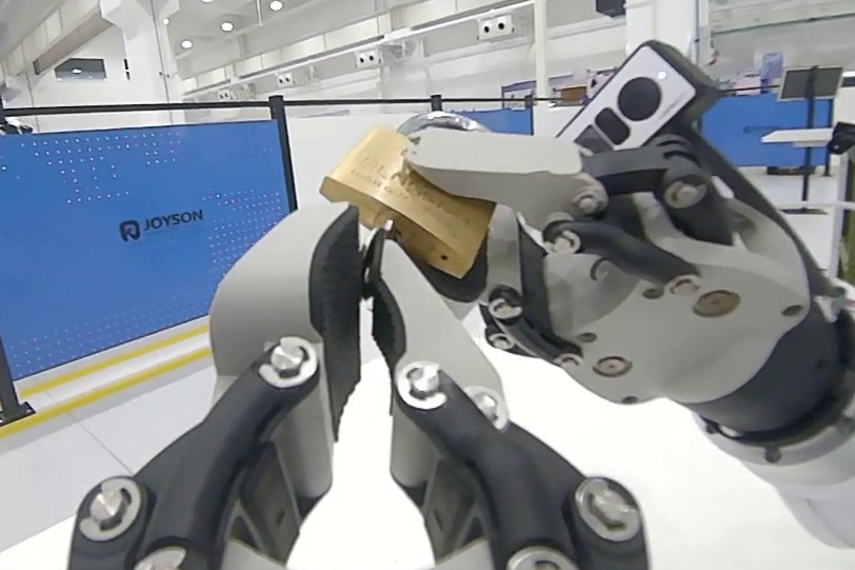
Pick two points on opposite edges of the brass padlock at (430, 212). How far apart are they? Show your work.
True span: about 4.4 cm
Edges: (348, 154), (479, 247)
Span in pixels = sqrt((479 - 348)^2 + (247 - 154)^2) = 161 px
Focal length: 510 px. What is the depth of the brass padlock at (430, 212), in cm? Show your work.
Distance from the camera = focal length * true span / span in pixels = 510 * 4.4 / 161 = 13.9 cm
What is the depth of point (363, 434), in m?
0.541
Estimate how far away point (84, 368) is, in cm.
203.4
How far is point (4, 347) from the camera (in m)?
1.816
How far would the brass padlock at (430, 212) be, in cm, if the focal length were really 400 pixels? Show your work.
Distance from the camera = focal length * true span / span in pixels = 400 * 4.4 / 161 = 10.9 cm
